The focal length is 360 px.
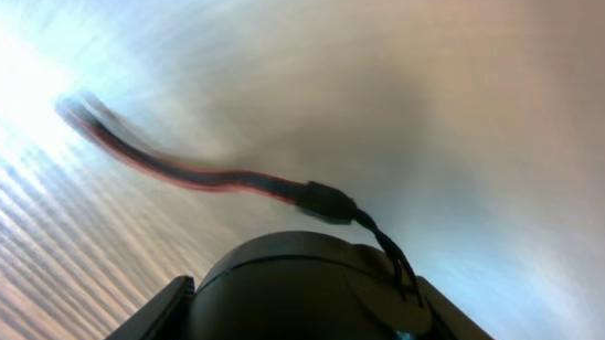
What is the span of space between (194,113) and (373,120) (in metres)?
0.068

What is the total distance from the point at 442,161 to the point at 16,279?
0.630 feet

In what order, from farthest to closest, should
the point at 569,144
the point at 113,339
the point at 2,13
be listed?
the point at 569,144, the point at 2,13, the point at 113,339

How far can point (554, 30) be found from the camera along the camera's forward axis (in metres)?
0.131

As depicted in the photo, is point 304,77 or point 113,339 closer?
point 113,339

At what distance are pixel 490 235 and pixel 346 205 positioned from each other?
7.0 cm

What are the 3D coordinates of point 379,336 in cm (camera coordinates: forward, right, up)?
(6.4, 1.4, -3.0)

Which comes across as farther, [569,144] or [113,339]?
[569,144]

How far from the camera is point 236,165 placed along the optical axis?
143 millimetres

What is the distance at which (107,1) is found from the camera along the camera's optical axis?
119mm

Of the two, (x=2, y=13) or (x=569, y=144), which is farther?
(x=569, y=144)

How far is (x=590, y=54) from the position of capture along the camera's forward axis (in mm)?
135

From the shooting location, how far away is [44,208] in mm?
145

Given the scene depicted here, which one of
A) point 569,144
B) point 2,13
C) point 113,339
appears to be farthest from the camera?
point 569,144

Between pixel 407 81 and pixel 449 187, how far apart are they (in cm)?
5.0

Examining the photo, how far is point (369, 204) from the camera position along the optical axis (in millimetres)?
153

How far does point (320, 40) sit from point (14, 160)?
0.412 feet

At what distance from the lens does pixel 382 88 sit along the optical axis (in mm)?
135

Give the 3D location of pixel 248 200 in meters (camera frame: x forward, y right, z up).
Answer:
(0.149, -0.022, -0.013)

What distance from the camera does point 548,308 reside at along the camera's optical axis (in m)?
0.181

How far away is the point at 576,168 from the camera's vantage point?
0.152 metres

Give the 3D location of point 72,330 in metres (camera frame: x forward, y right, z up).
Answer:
(0.170, -0.109, -0.076)

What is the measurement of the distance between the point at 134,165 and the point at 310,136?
0.231ft
